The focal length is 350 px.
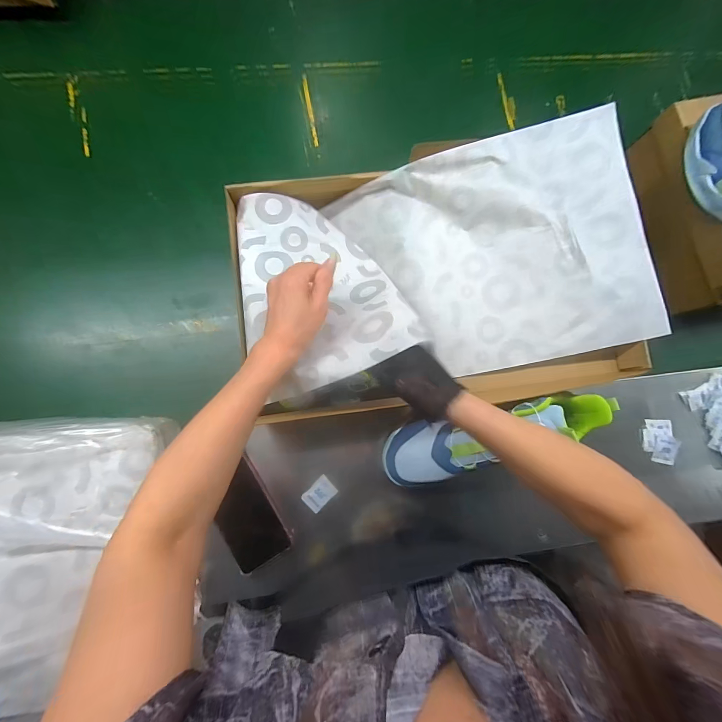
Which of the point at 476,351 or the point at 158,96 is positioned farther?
the point at 158,96

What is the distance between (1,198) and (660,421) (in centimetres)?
110.0

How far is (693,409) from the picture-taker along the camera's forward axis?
56.9 centimetres

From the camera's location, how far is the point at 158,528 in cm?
25.0

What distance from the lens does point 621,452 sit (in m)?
0.69

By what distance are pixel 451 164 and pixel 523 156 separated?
0.09 m

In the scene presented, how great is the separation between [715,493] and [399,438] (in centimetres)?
54.5

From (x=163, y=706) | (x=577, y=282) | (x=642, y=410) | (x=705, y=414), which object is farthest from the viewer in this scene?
(x=642, y=410)

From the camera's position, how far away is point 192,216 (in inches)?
22.38

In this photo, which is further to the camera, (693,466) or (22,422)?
(693,466)

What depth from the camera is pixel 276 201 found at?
0.46m

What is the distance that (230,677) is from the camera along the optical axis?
0.21 m

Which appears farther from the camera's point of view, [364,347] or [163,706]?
[364,347]

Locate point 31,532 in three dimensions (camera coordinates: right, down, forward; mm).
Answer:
(-383, 200, 402)

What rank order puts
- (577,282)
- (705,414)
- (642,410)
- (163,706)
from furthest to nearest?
(642,410)
(705,414)
(577,282)
(163,706)

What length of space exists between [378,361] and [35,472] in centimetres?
43.0

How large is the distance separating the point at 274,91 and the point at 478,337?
1.934 feet

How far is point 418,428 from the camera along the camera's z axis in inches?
18.41

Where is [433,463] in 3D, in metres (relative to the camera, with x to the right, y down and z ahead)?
(0.094, 0.133, 0.450)

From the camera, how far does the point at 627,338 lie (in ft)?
1.41

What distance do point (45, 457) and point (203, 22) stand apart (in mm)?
750

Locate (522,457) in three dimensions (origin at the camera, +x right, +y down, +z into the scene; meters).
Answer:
(0.151, 0.091, 0.323)

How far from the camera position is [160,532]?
0.818ft
